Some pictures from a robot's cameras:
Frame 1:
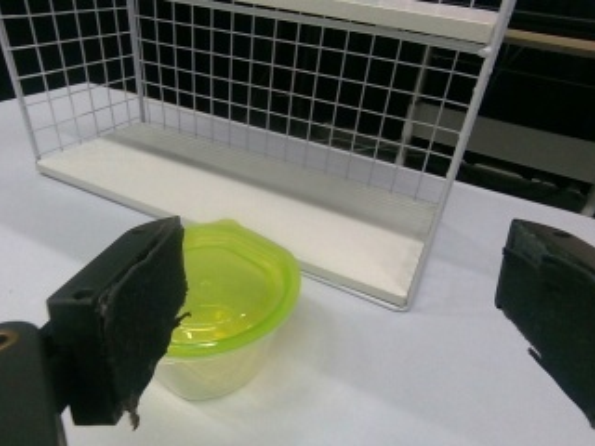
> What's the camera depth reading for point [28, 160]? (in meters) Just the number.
0.445
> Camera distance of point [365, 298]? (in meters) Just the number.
0.312
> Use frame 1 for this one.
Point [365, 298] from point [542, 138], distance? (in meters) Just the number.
1.498
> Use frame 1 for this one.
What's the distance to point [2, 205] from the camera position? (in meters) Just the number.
0.371
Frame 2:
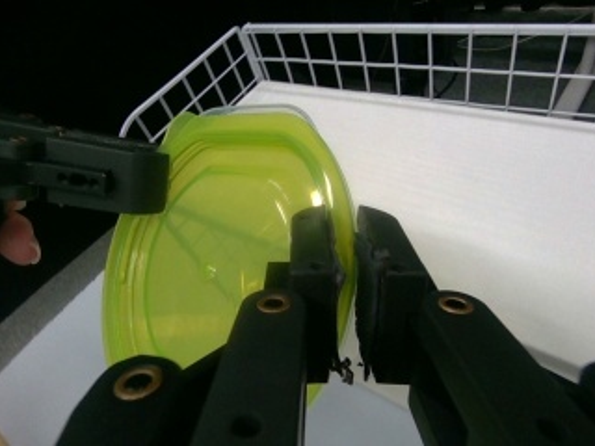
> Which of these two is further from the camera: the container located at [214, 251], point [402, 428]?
point [402, 428]
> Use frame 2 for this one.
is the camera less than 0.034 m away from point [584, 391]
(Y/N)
N
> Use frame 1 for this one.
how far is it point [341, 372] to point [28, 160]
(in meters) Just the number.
0.409
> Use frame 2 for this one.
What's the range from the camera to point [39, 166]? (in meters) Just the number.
0.131
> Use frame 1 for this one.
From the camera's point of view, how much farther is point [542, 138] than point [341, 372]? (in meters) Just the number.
1.228
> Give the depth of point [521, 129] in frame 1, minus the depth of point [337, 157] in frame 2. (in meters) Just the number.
1.222
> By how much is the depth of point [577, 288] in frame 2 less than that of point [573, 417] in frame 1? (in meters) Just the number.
0.066
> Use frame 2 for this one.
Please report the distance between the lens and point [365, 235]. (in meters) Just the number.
0.094
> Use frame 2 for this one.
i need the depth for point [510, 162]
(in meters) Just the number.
0.234
